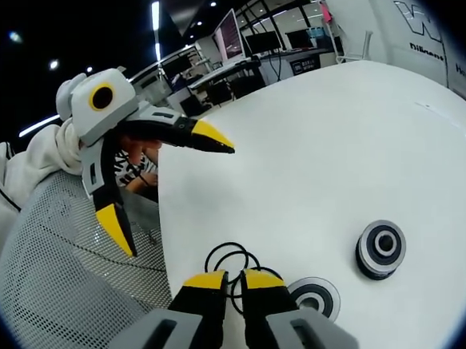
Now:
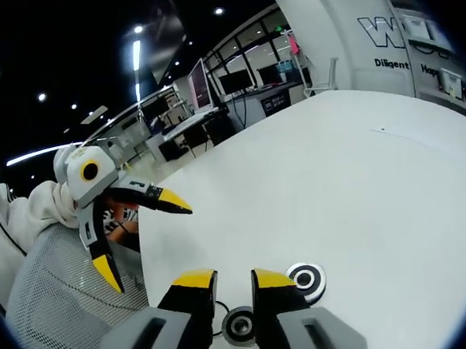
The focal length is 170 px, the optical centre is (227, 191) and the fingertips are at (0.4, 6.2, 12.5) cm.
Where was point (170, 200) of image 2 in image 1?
[207, 134]
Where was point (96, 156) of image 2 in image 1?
[111, 78]
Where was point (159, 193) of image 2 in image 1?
[192, 124]
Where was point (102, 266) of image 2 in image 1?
[108, 219]
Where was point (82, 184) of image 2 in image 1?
[91, 114]
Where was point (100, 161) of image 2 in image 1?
[116, 85]
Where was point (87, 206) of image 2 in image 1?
[95, 144]
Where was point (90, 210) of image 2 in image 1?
[98, 149]
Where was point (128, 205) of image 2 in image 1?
[148, 143]
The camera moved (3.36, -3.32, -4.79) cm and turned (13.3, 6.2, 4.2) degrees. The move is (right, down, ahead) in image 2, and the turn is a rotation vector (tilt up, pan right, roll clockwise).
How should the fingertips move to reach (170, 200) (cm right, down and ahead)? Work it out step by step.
In image 1: (207, 134)
Lens distortion: too large to triangulate
Depth ≈ 21.0 cm
Right of the camera ≈ -7.3 cm
Down from the camera ≈ 1.3 cm
From the fingertips = (right, down, depth) - fingertips = (-7.3, 1.3, 21.0) - (0.4, 6.2, 12.5) = (-7.7, -4.9, 8.5) cm
Would closing now pinch that exact spot? no
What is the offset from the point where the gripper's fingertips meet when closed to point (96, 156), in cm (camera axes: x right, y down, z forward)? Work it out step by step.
In image 1: (111, 78)
Lens distortion: too large to triangulate
Depth ≈ 16.8 cm
Right of the camera ≈ -16.9 cm
Down from the camera ≈ -4.5 cm
From the fingertips = (right, down, depth) - fingertips = (-16.9, -4.5, 16.8) - (0.4, 6.2, 12.5) = (-17.3, -10.7, 4.3) cm
Would closing now pinch that exact spot? no
